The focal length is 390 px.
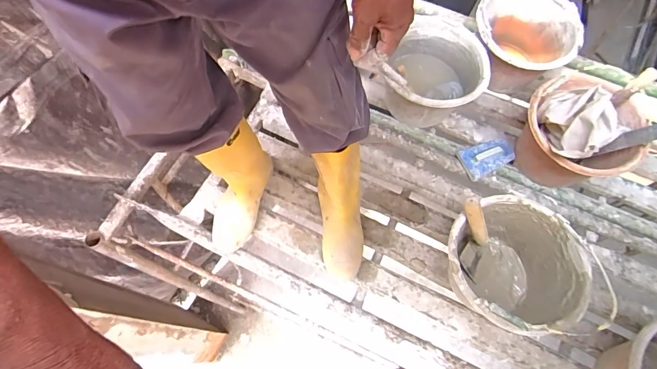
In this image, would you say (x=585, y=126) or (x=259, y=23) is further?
(x=585, y=126)

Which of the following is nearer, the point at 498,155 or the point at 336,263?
the point at 336,263

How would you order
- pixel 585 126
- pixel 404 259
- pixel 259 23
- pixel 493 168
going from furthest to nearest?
pixel 493 168, pixel 404 259, pixel 585 126, pixel 259 23

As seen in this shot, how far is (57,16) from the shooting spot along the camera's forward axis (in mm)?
433

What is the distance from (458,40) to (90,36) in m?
0.896

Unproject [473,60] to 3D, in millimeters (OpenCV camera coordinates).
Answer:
(383, -327, 1027)

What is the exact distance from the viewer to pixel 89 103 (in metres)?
1.187

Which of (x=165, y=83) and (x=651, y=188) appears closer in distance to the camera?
(x=165, y=83)

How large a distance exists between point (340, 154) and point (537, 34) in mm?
827

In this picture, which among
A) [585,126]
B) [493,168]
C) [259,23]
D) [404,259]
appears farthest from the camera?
[493,168]

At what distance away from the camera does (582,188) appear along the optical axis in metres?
1.051

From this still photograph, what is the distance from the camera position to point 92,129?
48.64 inches

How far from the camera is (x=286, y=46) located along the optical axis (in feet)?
1.759

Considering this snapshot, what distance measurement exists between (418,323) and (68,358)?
850mm

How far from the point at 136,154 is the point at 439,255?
1146 millimetres

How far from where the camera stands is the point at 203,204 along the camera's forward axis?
3.368 feet

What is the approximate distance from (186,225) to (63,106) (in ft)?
1.761

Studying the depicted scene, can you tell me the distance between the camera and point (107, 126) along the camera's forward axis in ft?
4.168

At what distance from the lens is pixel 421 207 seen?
1.047 m

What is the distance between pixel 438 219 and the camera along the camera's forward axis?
1.018 m

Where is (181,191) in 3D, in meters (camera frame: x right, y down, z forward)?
(-0.719, 0.033, 1.905)

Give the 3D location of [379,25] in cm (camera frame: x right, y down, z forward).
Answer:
(6.2, -19.4, 47.4)

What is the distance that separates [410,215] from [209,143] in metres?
0.562
